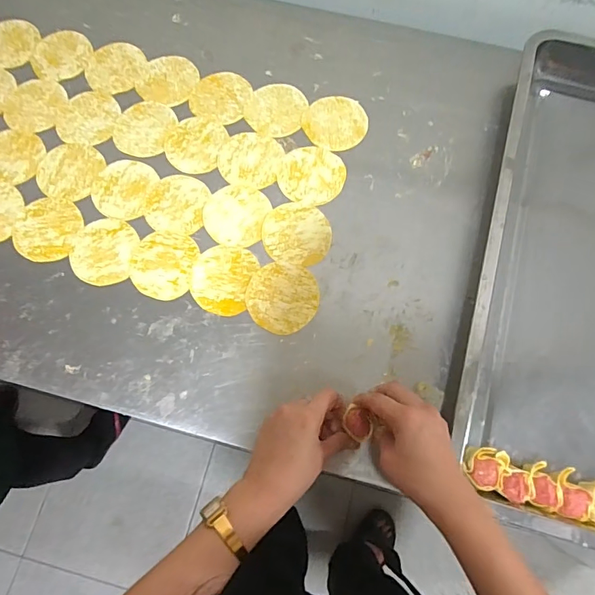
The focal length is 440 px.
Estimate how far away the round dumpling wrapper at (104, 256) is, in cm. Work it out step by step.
Edges: (69, 254), (131, 254)
True size ~ 7.5 cm
Size in pixels = 131 - 69 = 62 px
Distance from the camera = focal length * true size / size in pixels = 440 * 7.5 / 62 = 53.2 cm
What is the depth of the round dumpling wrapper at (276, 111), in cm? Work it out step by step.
Edges: (244, 106), (308, 106)
True size ~ 8.5 cm
Size in pixels = 308 - 244 = 64 px
Distance from the camera = focal length * true size / size in pixels = 440 * 8.5 / 64 = 58.4 cm
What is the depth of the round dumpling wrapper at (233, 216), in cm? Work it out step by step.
Edges: (203, 210), (271, 210)
True size ~ 8.5 cm
Size in pixels = 271 - 203 = 68 px
Distance from the camera = focal length * true size / size in pixels = 440 * 8.5 / 68 = 55.0 cm
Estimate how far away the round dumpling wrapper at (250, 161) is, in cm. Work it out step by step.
Edges: (217, 160), (281, 160)
True size ~ 8.2 cm
Size in pixels = 281 - 217 = 64 px
Distance from the camera = focal length * true size / size in pixels = 440 * 8.2 / 64 = 56.4 cm
